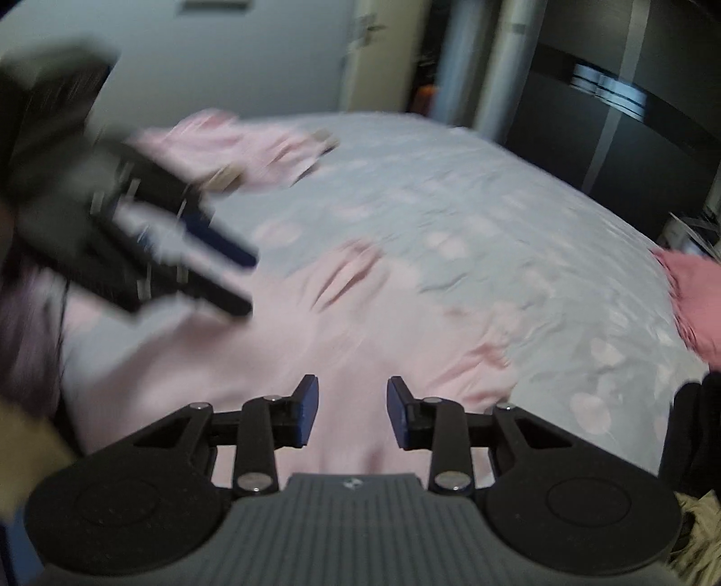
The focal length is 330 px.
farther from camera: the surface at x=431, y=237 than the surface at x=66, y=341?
yes
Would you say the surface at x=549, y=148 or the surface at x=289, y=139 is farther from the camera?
the surface at x=549, y=148
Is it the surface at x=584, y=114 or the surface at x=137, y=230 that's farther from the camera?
the surface at x=584, y=114
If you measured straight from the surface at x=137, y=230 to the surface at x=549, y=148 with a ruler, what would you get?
~2.228 m
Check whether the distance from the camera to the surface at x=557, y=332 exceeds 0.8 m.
no
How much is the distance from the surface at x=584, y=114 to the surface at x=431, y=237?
~1.913 m
